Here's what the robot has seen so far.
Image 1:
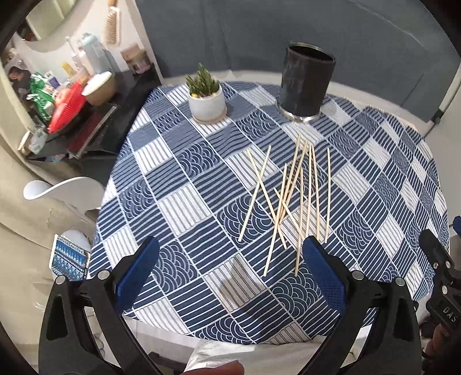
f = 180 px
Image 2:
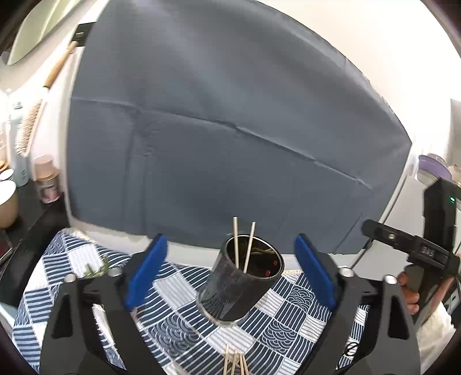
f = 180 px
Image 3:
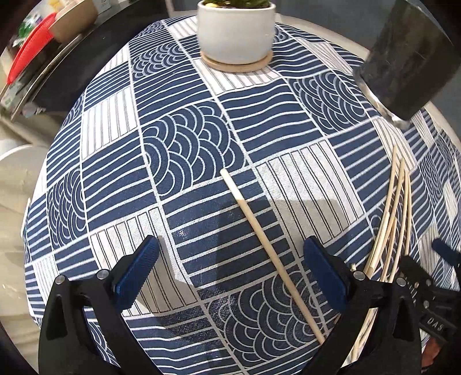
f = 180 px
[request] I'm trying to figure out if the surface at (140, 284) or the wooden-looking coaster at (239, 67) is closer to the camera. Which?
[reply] the surface at (140, 284)
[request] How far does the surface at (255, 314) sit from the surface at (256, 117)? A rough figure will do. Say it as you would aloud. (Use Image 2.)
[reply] sixteen inches
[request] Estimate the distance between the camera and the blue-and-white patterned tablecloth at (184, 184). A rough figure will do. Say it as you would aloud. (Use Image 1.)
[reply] thirteen inches
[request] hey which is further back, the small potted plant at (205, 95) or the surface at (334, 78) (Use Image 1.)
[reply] the surface at (334, 78)
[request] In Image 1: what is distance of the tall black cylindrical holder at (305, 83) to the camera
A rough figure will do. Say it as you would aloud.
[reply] eleven inches
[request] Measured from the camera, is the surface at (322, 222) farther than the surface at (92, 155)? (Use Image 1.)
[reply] no
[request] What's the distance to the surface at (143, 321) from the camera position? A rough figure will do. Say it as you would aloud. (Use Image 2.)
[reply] nine inches
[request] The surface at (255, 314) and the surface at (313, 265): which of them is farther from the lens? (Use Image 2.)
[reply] the surface at (255, 314)
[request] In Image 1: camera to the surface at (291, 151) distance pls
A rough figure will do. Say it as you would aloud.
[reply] thirteen inches
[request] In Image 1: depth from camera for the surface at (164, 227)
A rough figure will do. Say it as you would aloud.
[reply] eleven inches
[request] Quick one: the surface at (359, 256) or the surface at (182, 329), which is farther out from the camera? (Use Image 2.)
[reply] the surface at (359, 256)
